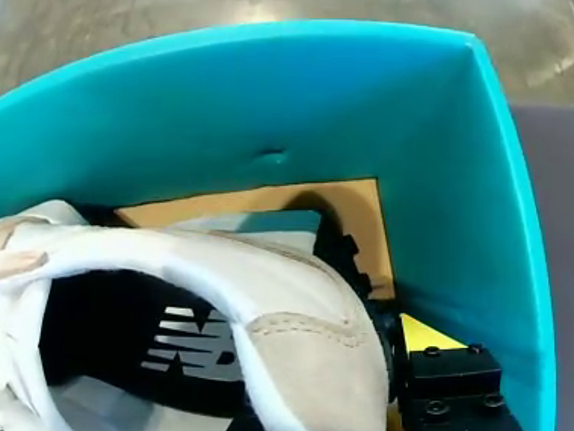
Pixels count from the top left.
Estimate how far from the lens the spot at pixel (x=496, y=344) is. Measure in cm. Reply in plain English.
About 9.9 cm.

The spot at pixel (x=517, y=282) from the spot at pixel (x=502, y=412), distance in cm? Reply in plain English.
About 4.8 cm apart.

How far back from the lens is the spot at pixel (x=293, y=200) in cm? Reply in plain English.
It's about 21.5 cm away.

Has the spot at pixel (x=502, y=412) got more than 3.2 cm of space between it and the camera? True or false?
True

Estimate the distance between the camera and the spot at pixel (x=274, y=59). Measure in cm. Reply in plain English.
It's roughly 9.3 cm from the lens.

What's the depth of the spot at pixel (x=256, y=165) in this frame in cm? Reply in plain English.
It's roughly 17.6 cm from the lens.

